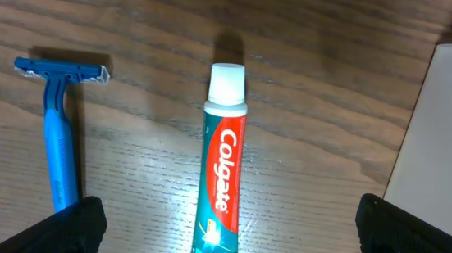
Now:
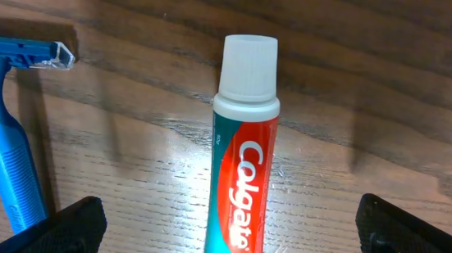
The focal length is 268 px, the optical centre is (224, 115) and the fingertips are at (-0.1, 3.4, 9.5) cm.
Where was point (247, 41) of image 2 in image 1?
[226, 67]
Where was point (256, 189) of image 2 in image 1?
[232, 164]
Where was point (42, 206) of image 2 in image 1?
[75, 185]
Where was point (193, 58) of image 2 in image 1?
[191, 77]
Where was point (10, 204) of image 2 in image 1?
[56, 179]
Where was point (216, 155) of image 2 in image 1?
[206, 141]
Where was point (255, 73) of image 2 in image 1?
[231, 86]
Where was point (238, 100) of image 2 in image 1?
[220, 103]
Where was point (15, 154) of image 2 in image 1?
[65, 141]
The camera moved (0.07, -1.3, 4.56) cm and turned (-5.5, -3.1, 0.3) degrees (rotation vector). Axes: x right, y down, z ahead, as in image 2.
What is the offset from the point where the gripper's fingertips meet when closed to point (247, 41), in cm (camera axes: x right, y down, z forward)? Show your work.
Same point in image 1: (226, 67)
Lens distortion: small
With the camera's turn undone = (226, 67) rotated by (5.5, 3.1, -0.3) degrees = (240, 40)
Parallax in x = 240 - 247 = -7 px, too small to triangulate
Estimated depth ~ 7.7 cm
Right of the camera = (x - centre x) * depth / focal length = (247 - 224) * 7.7 / 268 = 0.7 cm
Down from the camera = (y - centre y) * depth / focal length = (41 - 115) * 7.7 / 268 = -2.1 cm
Offset = (right, down, depth) - fingertips = (0.7, -2.1, 7.7) - (-0.1, 3.4, 9.5) = (0.8, -5.5, -1.8) cm
Between the fingers? no
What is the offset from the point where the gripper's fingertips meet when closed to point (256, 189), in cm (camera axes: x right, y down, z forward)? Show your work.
Same point in image 1: (232, 164)
Lens distortion: small
With the camera's turn undone = (232, 164) rotated by (5.5, 3.1, -0.3) degrees = (247, 138)
Parallax in y = 138 - 189 = -51 px
Pixels from centre = 138 - 115 = 23 px
Depth = (focal length * move down - pixels from centre * move ahead) / parallax = (268 * (-1.3) - 23 * 4.56) / (-51) = (-348.4 - 104.88) / (-51) = -453.28 / (-51) = 8.9 cm
Right of the camera = (x - centre x) * depth / focal length = (256 - 224) * 8.9 / 268 = 1.1 cm
Down from the camera = (y - centre y) * depth / focal length = (189 - 115) * 8.9 / 268 = 2.5 cm
Offset = (right, down, depth) - fingertips = (1.1, 2.5, 8.9) - (-0.1, 3.4, 9.5) = (1.2, -0.9, -0.6) cm
Between the fingers? maybe
